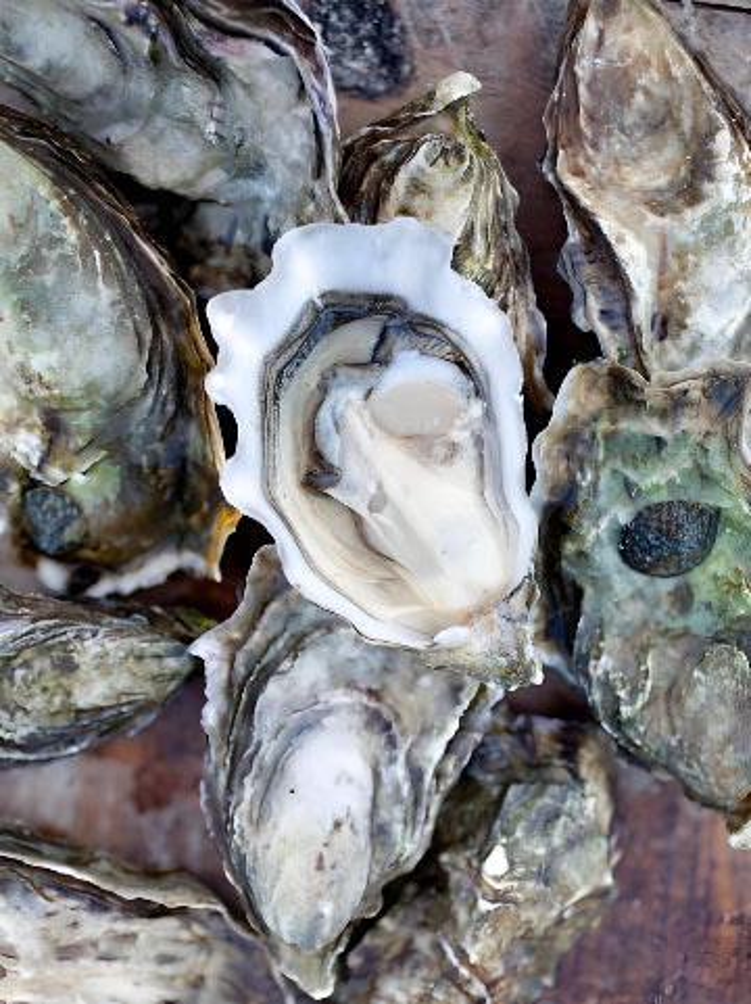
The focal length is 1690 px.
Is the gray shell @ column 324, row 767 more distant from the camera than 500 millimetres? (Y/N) N
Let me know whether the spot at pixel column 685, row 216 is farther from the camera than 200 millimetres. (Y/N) Y
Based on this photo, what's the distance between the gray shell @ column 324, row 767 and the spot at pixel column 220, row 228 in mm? Between the gray shell @ column 324, row 767 and the spot at pixel column 220, row 228, the distance is 118 millimetres.
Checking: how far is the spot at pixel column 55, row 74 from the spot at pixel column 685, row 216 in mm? Taking depth into account, the spot at pixel column 55, row 74 and the spot at pixel column 685, row 216 are 137 millimetres apart.
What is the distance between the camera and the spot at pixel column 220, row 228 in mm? The spot at pixel column 220, row 228 is at a depth of 362 millimetres.
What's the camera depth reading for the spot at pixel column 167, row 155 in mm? Looking through the camera, the spot at pixel column 167, row 155 is about 347 millimetres away.
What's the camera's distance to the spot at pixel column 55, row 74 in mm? Looking through the camera, the spot at pixel column 55, row 74 is about 332 millimetres away.
